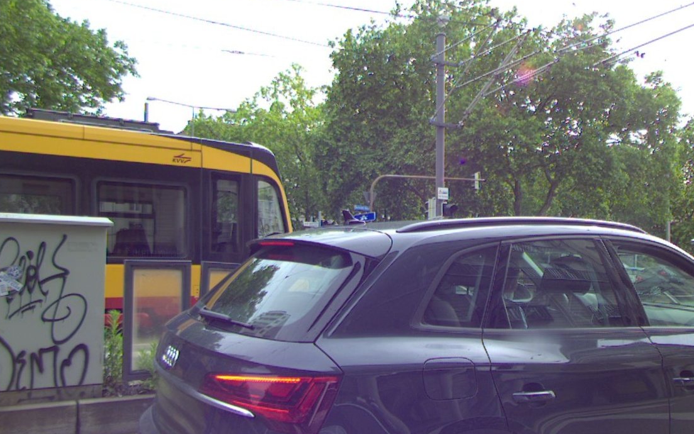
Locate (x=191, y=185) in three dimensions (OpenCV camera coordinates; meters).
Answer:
(-2.66, -0.52, 10.85)

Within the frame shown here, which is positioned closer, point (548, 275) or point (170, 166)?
point (548, 275)

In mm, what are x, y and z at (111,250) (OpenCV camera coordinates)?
(-3695, 521, 9961)

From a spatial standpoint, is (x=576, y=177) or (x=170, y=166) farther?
(x=576, y=177)

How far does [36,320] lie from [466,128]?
33.0m

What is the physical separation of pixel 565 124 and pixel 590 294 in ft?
128

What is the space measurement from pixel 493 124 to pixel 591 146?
6581mm

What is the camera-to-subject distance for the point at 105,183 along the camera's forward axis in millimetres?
12012

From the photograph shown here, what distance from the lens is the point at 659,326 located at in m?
2.84

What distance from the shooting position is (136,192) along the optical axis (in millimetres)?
12520

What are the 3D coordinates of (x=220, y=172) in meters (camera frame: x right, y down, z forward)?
(-2.16, -0.73, 10.90)

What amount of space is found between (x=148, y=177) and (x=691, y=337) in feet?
29.6

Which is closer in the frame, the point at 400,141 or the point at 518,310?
the point at 518,310

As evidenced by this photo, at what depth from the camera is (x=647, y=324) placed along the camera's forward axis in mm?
2825

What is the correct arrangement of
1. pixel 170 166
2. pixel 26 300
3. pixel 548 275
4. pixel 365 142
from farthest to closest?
pixel 365 142 → pixel 170 166 → pixel 26 300 → pixel 548 275

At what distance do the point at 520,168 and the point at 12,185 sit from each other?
29933mm

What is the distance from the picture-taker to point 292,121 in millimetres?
53462

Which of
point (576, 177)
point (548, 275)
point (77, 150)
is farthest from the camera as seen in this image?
point (576, 177)

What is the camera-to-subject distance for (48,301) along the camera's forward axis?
4.31 metres

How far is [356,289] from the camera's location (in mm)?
2220

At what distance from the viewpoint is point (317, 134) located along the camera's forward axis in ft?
148

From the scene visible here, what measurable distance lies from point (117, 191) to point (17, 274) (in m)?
8.50

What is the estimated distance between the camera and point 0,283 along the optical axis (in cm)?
422
